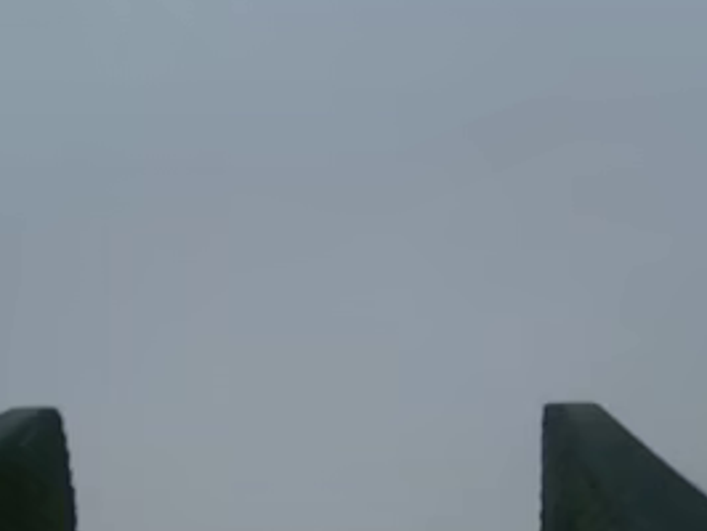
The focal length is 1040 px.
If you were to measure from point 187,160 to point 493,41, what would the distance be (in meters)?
0.10

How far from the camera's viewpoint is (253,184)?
0.31 m

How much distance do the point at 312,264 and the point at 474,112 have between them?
0.07m

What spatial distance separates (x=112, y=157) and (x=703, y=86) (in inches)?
6.75

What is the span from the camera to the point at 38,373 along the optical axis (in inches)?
14.05

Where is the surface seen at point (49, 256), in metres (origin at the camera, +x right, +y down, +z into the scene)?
(-0.095, -0.003, 0.330)

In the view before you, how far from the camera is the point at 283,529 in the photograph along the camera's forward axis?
38.6 cm

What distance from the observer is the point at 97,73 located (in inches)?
11.57

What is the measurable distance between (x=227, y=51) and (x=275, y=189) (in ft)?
0.15

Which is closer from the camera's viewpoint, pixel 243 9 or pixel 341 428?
pixel 243 9

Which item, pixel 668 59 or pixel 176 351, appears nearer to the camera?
pixel 668 59

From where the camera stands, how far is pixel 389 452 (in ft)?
1.19

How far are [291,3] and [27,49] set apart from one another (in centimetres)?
7.6

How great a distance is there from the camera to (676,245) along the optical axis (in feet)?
1.01

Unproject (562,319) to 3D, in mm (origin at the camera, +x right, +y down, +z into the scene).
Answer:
(66, 17, 326)

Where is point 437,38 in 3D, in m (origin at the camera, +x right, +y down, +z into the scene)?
(0.023, -0.062, 0.280)

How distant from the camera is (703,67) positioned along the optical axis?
27.7 centimetres

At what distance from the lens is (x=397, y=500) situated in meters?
0.37

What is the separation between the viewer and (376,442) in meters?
0.36

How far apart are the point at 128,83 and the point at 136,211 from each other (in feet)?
0.14
